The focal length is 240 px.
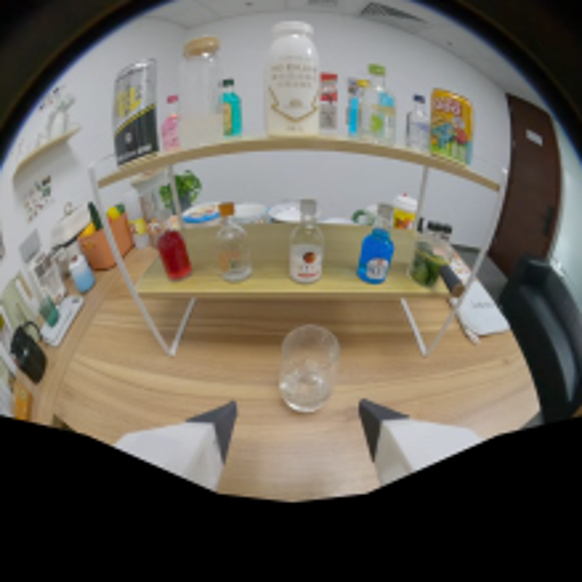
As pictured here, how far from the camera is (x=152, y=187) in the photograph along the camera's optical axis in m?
1.29

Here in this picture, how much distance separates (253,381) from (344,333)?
188 mm

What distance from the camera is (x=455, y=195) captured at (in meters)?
1.81

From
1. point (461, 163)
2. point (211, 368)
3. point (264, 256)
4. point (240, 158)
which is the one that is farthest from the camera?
point (240, 158)

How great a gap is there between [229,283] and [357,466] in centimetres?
30.5

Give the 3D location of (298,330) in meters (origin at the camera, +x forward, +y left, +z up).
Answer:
(0.261, -0.009, -0.045)

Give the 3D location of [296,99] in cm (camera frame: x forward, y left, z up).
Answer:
(14.9, -0.4, 16.6)

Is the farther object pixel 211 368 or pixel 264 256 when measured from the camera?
pixel 211 368

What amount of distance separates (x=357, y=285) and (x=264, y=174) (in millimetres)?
1879

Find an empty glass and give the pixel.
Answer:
[309, 368]

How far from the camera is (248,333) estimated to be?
16.89 inches

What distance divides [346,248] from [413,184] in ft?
6.72

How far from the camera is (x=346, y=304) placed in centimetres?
48.7

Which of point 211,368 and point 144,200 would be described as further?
point 144,200

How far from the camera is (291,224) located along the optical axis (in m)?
0.42

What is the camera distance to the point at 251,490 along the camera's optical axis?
215 mm

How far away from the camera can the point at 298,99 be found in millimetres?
149

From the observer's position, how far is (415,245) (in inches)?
10.78
